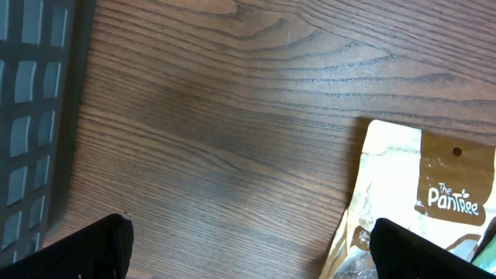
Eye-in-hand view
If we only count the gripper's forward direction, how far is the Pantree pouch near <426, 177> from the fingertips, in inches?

about 3.6 in

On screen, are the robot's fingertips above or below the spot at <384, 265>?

above

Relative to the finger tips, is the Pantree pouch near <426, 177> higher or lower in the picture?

higher

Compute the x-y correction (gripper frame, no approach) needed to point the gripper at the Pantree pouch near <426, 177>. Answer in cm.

right: 13.9 cm, down: 4.0 cm

